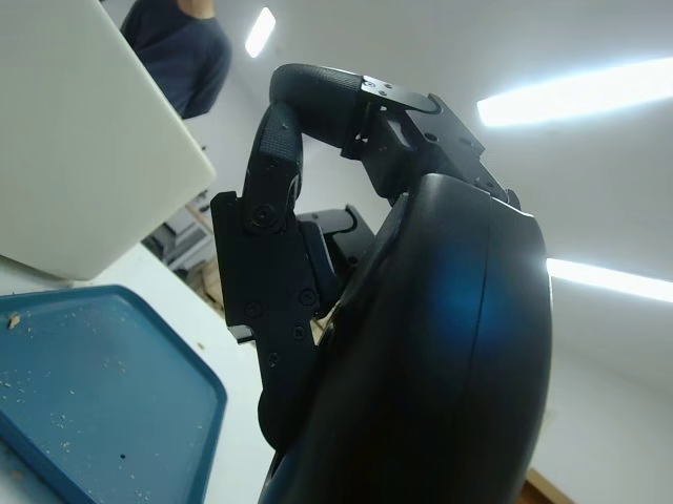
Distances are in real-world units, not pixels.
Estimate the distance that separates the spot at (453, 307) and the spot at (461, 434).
2.1 cm
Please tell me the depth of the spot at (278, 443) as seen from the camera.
6.8 cm
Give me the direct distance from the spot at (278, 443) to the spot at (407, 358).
3.6 cm
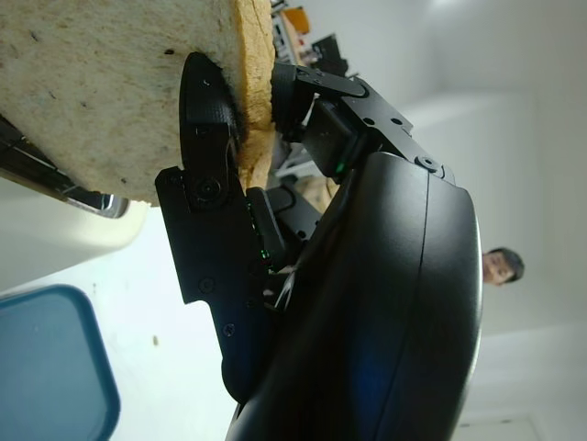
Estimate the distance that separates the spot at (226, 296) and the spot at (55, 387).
30.4 cm
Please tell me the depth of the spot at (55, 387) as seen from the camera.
25.2 cm
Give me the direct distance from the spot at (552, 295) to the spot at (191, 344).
385.2 cm
